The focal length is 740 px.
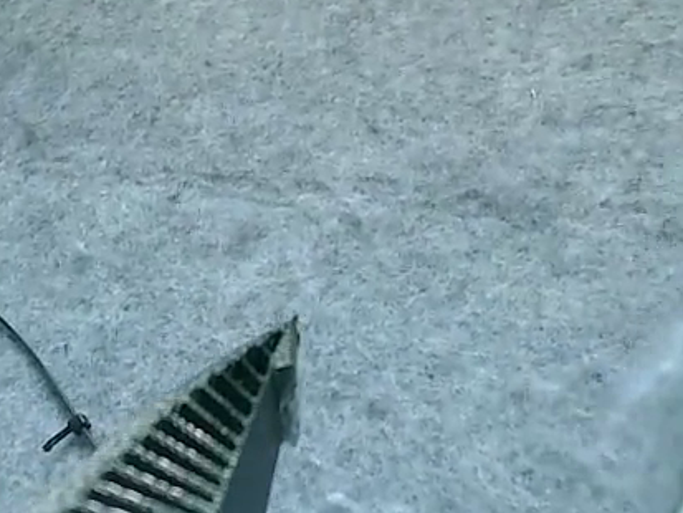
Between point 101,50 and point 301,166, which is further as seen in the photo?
point 101,50

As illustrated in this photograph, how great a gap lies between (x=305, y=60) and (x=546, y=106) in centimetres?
8.4

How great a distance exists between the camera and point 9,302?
0.241 metres

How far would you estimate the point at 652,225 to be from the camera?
207 millimetres

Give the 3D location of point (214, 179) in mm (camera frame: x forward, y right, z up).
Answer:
(246, -42, 26)

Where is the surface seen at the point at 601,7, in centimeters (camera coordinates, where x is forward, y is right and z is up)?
(24.3, 8.4, 8.1)

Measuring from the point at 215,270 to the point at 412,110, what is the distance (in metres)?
0.082

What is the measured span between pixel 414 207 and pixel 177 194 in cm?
7.9

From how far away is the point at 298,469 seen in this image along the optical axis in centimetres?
19.8

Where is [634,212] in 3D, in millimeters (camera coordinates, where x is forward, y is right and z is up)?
(210, 81, 12)

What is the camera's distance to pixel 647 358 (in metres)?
0.192

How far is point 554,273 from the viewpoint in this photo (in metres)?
0.207

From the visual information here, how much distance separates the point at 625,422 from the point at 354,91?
0.132 metres

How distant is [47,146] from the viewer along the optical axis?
0.268m

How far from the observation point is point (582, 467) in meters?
0.184

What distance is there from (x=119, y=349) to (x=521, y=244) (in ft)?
0.403

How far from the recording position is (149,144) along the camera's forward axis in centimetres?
25.9

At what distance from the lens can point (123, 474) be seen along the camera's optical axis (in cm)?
9.5

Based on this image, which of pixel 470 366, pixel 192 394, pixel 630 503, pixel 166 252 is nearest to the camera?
pixel 192 394

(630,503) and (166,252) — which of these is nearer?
(630,503)

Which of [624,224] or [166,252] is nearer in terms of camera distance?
[624,224]

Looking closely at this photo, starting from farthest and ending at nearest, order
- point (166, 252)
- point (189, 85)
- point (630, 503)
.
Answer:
point (189, 85) → point (166, 252) → point (630, 503)

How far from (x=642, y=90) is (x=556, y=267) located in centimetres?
6.4
